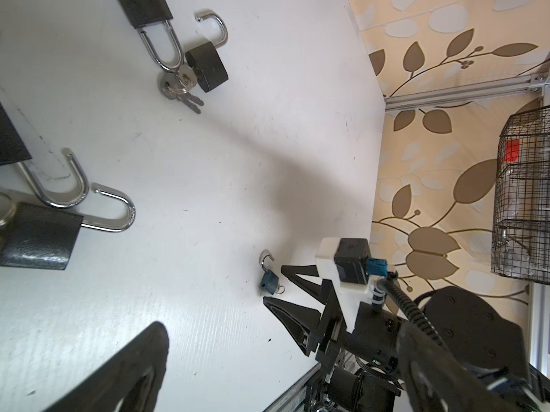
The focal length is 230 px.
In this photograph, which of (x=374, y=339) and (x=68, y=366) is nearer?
(x=68, y=366)

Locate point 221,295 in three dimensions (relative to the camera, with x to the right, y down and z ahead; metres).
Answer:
(-0.058, 0.092, 0.255)

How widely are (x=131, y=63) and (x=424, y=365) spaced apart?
232 millimetres

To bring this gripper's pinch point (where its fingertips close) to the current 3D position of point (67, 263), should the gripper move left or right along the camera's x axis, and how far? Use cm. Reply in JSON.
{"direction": "left", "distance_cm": 12.6}

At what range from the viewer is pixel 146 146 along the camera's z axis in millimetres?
183

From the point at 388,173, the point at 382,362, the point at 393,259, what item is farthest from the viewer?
the point at 388,173

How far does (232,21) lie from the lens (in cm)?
23.9

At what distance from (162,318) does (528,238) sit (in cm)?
81.7

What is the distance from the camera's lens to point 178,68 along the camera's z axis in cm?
19.4

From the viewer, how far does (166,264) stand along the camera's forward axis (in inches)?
8.00

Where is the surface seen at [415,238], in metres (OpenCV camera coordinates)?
(0.458, 0.098, 0.729)

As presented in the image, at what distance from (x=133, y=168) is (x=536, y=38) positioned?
84.8cm

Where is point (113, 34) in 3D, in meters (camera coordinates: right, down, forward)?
(-0.109, -0.110, 0.161)

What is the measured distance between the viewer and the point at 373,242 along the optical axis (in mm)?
801

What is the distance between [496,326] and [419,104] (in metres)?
0.795

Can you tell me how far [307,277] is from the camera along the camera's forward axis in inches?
15.33

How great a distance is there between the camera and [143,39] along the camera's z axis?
17.4cm

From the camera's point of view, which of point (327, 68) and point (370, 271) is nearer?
point (370, 271)

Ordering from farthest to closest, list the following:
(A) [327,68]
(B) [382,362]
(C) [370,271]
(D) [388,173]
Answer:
(D) [388,173] > (A) [327,68] > (B) [382,362] > (C) [370,271]

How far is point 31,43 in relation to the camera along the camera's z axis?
13.2 centimetres

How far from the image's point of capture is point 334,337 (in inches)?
9.21

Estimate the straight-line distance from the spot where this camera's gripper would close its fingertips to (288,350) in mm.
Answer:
332

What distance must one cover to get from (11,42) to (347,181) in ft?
1.707

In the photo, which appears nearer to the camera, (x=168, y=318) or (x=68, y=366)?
(x=68, y=366)

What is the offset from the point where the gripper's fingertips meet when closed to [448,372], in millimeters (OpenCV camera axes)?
(48, -5, -29)

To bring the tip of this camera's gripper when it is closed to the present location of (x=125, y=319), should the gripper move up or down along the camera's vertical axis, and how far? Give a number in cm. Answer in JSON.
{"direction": "down", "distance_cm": 3.0}

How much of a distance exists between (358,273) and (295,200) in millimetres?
173
